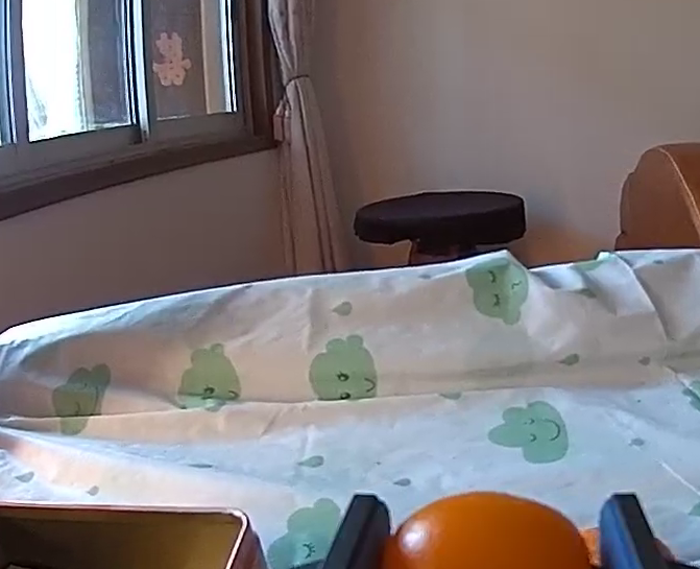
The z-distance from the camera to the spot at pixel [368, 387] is 41.1cm.
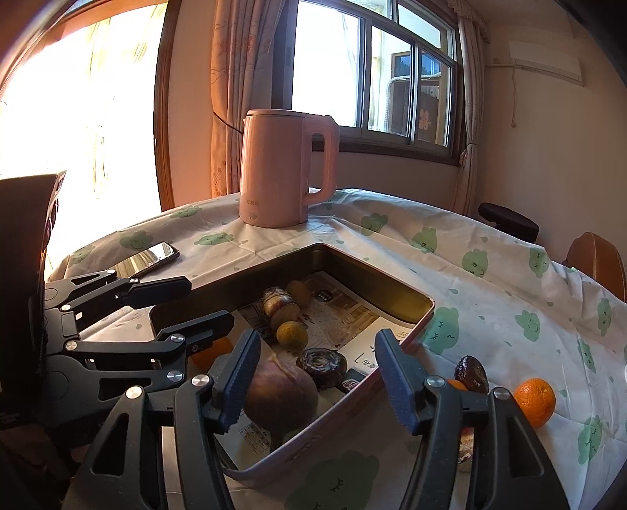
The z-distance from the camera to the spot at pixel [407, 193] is 165.5cm.
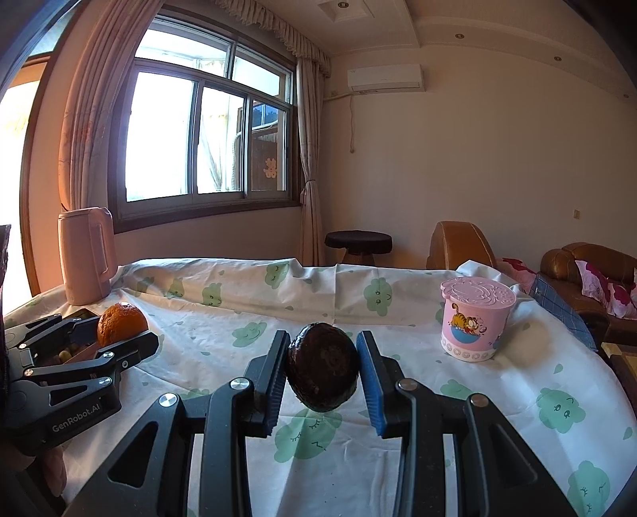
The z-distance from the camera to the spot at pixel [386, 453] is 14.9cm.
